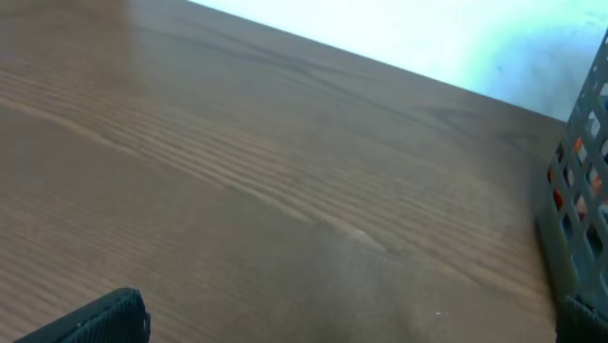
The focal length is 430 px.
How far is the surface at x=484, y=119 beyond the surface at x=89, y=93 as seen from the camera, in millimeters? 80 mm
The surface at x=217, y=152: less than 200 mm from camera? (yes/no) no
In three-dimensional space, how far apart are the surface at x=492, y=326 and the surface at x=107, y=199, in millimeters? 294 mm
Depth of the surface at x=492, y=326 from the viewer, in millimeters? 284 mm
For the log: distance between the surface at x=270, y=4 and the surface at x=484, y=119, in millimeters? 358 mm
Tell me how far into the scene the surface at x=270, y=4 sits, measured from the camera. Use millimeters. 644 mm
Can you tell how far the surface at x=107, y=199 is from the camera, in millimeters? 335 mm
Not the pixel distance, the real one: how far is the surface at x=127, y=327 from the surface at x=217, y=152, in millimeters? 309 mm
